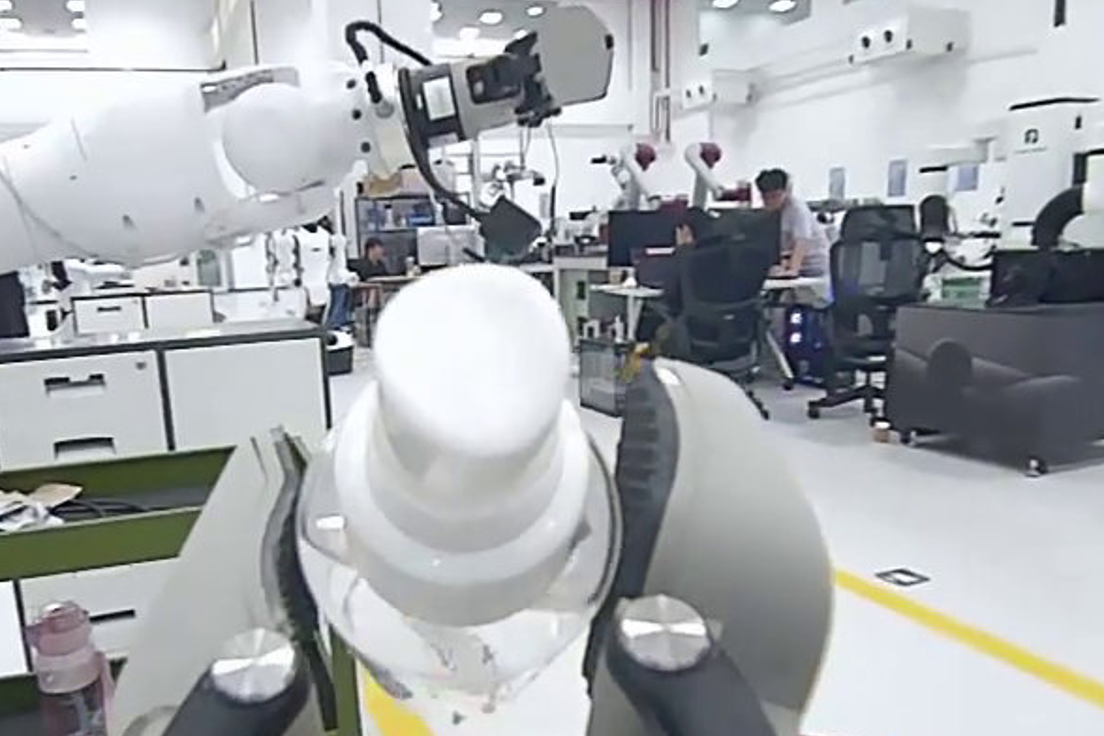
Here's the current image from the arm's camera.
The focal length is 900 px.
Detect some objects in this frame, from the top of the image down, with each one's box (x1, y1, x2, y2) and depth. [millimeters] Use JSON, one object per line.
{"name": "black office chair", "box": [809, 207, 929, 421], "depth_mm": 4005}
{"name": "black office chair", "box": [661, 237, 770, 417], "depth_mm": 4397}
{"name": "white drawer cabinet", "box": [163, 338, 329, 451], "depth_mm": 1913}

